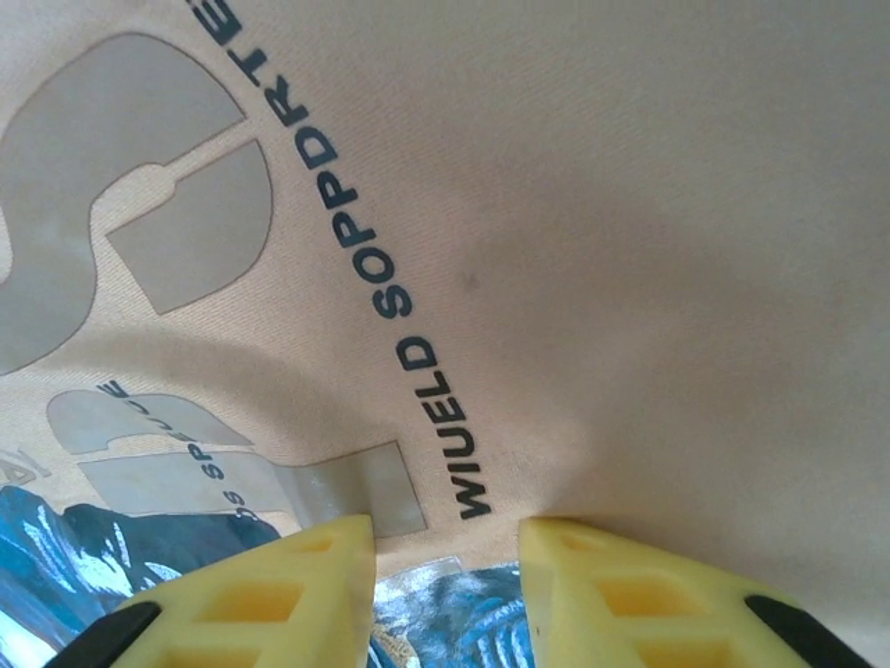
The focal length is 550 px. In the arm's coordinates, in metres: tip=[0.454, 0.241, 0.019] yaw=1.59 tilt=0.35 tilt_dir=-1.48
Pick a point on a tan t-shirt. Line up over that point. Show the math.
Tan t-shirt: pixel (449, 270)
Spot straight below the gripper: (451, 532)
Offset right in the picture ≈ 0.001 m
Offset up in the picture ≈ 0.048 m
Picture right, in the arm's axes = (cos(yaw), sin(yaw)) = (cos(1.59), sin(1.59)) = (-0.019, 1.000)
Picture up, in the arm's axes = (-sin(yaw), cos(yaw)) = (-1.000, -0.019)
Move = offset right · picture right + offset up · picture up = 0.001 · (-0.019, 1.000) + 0.048 · (-1.000, -0.019) = (-0.048, 0.000) m
Target = tip + move = (0.454, 0.241) + (-0.048, 0.000) = (0.406, 0.241) m
Length of the move = √((-0.048)² + 0.000²) = 0.048 m
Lined up already (within 0.02 m)? 0.048 ≥ 0.02, so no
